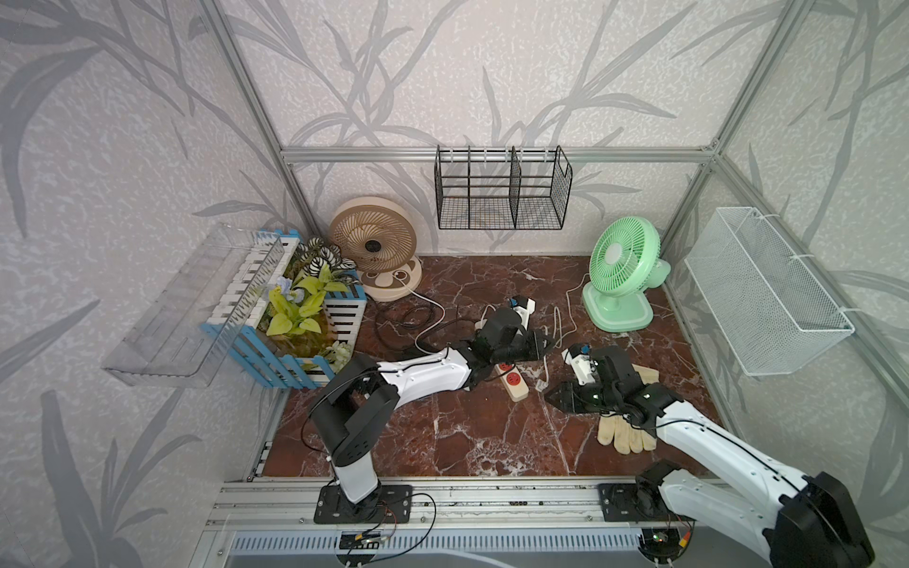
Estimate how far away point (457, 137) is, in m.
0.95
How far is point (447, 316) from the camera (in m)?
1.07
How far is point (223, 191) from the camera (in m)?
0.78
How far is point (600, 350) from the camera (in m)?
0.69
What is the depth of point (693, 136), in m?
0.94
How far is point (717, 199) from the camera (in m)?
0.99
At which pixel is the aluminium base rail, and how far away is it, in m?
(477, 521), 0.737 m
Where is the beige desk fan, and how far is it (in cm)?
(376, 236), 93.8 cm
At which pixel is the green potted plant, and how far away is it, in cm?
(303, 325), 75.1 cm
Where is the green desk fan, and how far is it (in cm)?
(627, 261), 85.7 cm
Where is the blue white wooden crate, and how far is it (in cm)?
(285, 317), 75.6 cm
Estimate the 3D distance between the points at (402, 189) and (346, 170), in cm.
16.6
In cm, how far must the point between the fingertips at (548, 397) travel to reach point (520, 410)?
10.5
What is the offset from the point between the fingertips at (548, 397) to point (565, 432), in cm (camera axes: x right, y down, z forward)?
4.9, 9.8, 3.5
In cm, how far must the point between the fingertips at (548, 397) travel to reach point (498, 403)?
14.7
